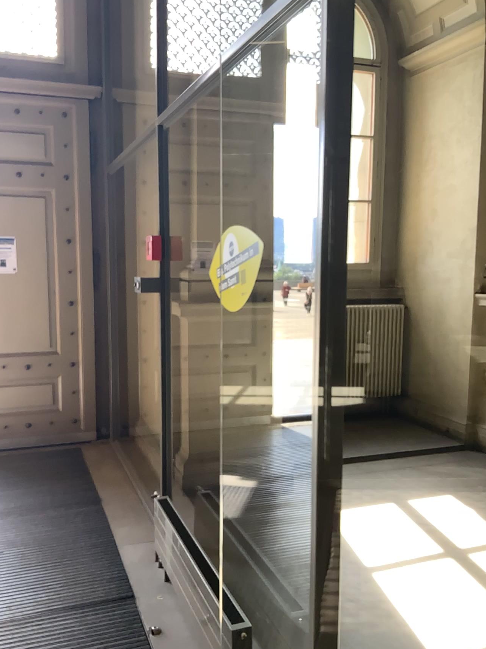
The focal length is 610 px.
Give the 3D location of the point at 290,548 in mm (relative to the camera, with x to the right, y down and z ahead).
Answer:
(264, 1234, 3361)

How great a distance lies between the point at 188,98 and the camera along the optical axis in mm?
2679

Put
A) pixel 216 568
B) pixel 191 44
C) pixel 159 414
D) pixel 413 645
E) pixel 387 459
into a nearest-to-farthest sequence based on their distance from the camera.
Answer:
pixel 216 568
pixel 413 645
pixel 159 414
pixel 191 44
pixel 387 459

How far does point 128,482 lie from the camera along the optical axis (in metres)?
4.37

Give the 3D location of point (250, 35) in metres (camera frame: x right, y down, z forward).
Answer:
(0.03, -0.91, 1.94)

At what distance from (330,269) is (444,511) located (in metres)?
2.91

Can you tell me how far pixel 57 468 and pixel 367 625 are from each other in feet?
8.90

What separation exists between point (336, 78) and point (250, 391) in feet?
9.95

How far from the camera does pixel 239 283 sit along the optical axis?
2.22 m

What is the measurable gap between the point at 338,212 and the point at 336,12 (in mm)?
484

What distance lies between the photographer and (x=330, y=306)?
159 centimetres

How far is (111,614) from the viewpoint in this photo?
2.72 meters

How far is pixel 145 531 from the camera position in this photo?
3.51m

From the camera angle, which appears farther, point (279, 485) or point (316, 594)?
point (279, 485)

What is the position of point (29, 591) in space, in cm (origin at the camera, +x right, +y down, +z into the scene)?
(-103, 128, 291)

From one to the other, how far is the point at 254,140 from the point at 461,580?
2994 mm

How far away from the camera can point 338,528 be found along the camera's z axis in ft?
11.8

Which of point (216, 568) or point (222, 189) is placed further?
point (222, 189)

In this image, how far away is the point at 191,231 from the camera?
4241 millimetres

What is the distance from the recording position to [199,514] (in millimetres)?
3737

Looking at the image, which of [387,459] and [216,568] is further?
[387,459]

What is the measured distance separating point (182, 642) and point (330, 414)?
149 cm

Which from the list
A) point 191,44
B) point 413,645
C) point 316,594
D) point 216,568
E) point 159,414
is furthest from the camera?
point 191,44
